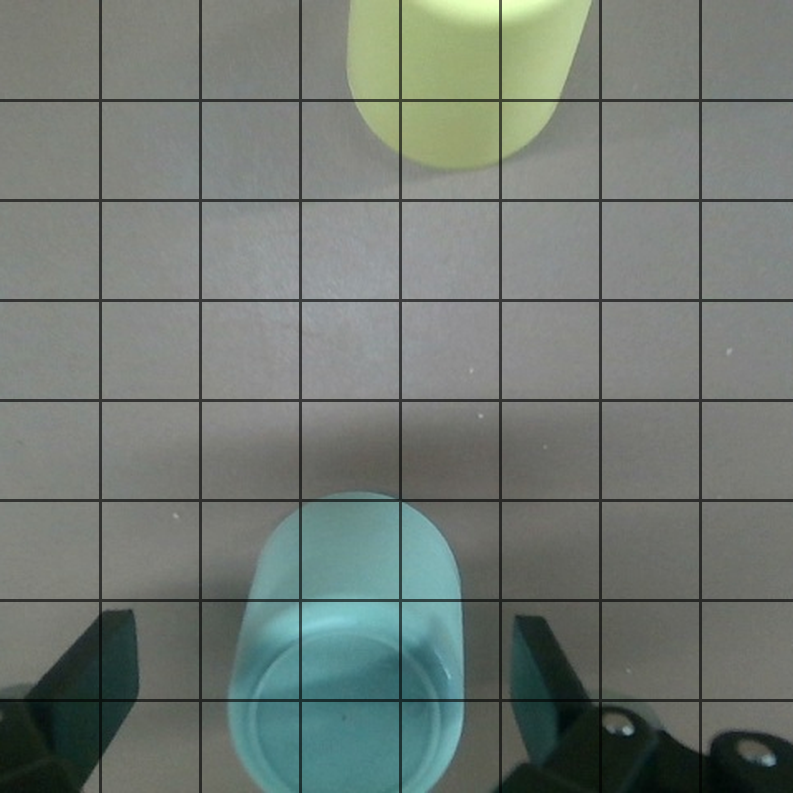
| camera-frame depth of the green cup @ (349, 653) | 6 inches |
